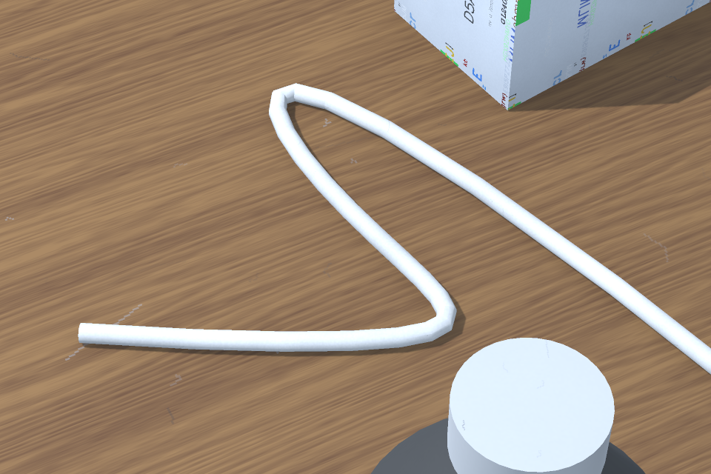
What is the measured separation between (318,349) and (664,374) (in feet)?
0.357

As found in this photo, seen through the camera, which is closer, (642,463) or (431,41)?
(642,463)

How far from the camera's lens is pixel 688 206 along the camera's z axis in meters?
0.549

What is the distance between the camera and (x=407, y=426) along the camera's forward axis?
48.9cm

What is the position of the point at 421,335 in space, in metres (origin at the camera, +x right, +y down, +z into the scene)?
(0.021, 0.031, 0.506)

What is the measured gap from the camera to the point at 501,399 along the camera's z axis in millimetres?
293

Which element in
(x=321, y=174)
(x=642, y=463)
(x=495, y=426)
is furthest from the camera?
(x=321, y=174)

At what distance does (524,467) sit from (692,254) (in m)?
0.267

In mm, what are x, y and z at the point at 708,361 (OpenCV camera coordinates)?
(110, 39, 498)

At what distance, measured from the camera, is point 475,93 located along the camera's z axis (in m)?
0.587

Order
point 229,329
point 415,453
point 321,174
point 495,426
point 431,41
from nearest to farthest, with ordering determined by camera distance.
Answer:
point 495,426
point 415,453
point 229,329
point 321,174
point 431,41

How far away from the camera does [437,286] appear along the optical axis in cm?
51.8

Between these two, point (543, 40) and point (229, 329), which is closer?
point (229, 329)

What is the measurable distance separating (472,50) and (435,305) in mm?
112

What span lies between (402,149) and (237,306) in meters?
0.088

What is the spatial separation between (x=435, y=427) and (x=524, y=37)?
0.825 ft

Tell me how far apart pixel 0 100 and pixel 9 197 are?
0.049 metres

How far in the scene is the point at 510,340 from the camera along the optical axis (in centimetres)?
30.2

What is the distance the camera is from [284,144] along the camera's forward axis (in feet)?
1.854

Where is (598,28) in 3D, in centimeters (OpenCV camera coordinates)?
(8.8, -7.6, 58.2)

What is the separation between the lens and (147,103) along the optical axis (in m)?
0.584

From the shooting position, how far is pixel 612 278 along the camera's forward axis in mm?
520

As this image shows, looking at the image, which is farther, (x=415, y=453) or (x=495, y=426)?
(x=415, y=453)
